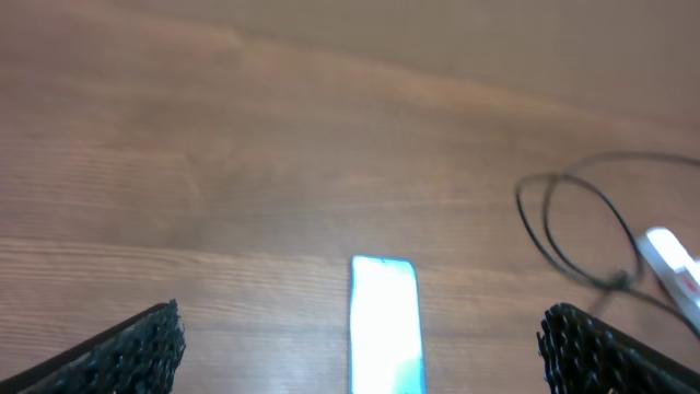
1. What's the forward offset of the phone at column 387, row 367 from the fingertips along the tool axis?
Around 0.176 m.
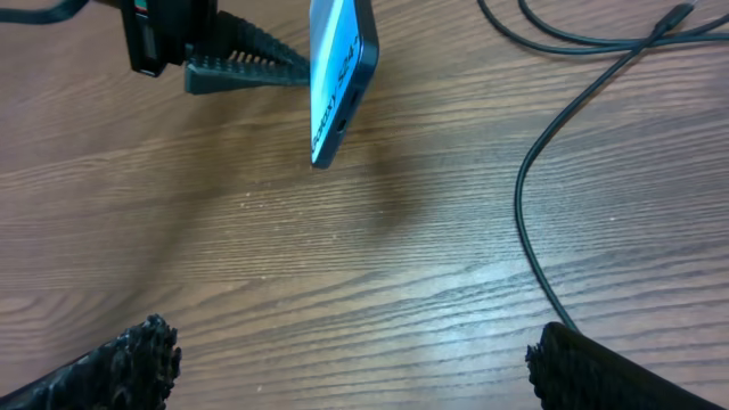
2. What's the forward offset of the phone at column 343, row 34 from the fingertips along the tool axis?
Around 0.109 m.
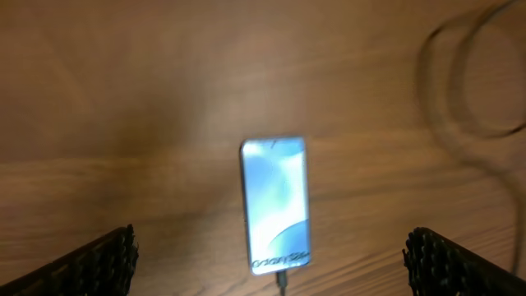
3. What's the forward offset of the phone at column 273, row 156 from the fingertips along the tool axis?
Around 0.205 m.
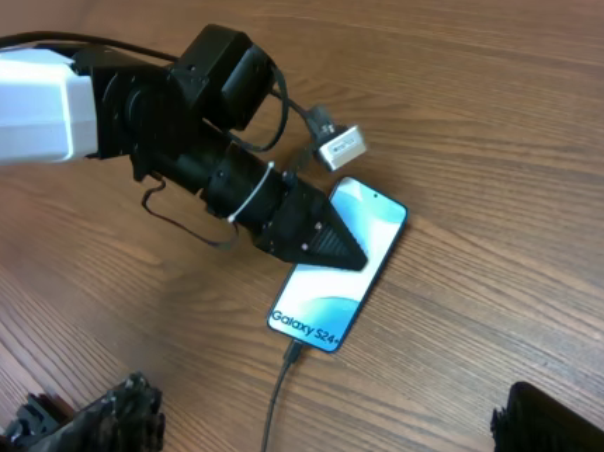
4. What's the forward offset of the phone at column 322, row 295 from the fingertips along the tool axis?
Around 0.306 m.
